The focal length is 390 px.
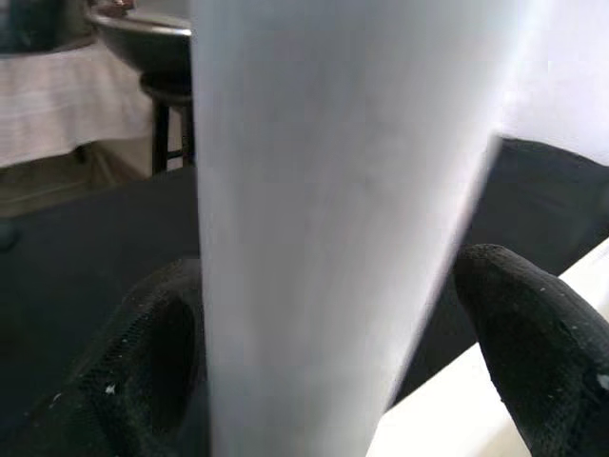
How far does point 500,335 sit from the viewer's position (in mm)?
79

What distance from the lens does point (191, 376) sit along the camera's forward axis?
0.077m

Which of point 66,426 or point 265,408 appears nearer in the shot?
point 66,426

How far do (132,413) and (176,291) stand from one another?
0.072ft

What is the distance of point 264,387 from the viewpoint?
0.252 feet

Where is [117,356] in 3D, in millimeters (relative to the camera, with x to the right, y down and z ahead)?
(-31, 22, 63)

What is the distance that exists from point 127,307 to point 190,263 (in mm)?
16

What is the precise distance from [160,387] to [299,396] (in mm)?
26

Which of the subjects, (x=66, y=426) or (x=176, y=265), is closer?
(x=66, y=426)

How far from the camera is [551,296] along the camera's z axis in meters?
0.070

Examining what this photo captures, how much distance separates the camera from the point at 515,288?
0.076 meters

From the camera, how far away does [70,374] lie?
0.201 ft

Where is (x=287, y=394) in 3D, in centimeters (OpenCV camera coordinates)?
(-0.3, 3.4, 7.6)

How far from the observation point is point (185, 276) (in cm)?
7.9

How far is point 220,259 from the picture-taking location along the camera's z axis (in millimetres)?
70

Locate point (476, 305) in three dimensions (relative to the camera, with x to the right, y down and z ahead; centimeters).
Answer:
(3.8, 1.8, 8.6)

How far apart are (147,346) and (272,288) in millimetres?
25

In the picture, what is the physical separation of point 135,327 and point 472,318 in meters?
0.071

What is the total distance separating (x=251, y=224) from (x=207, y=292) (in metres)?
0.023

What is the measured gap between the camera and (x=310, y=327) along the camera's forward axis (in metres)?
0.068
